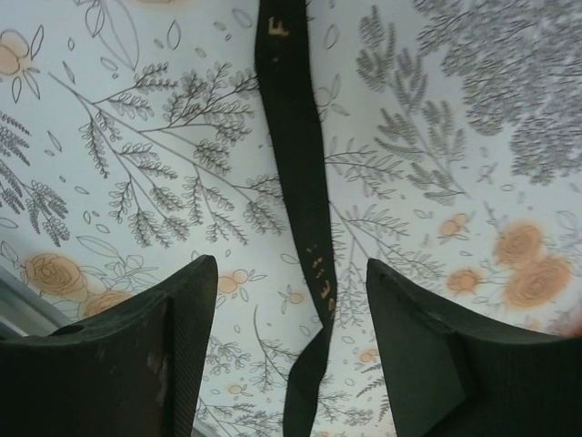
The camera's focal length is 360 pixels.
i need the depth for the point at (148,147)
A rough figure will do.
about 159 mm
In the actual world, the point at (151,379) is how far from the point at (407,418)? A rough figure will do.
about 66 mm
What's the range from the camera to the point at (438,141)? A rough figure will do.
about 177 mm
For this image, determine the depth of the point at (407,418). A rough figure will do.
about 94 mm
does the point at (224,35) sit closer to the lens than the point at (139,321) does
True or false?
false
The point at (151,379) nearer to the lens than the point at (183,273)? True or false?
true
Between the point at (438,141) and the point at (139,321), what's the distance? A rough figure will do.
about 158 mm
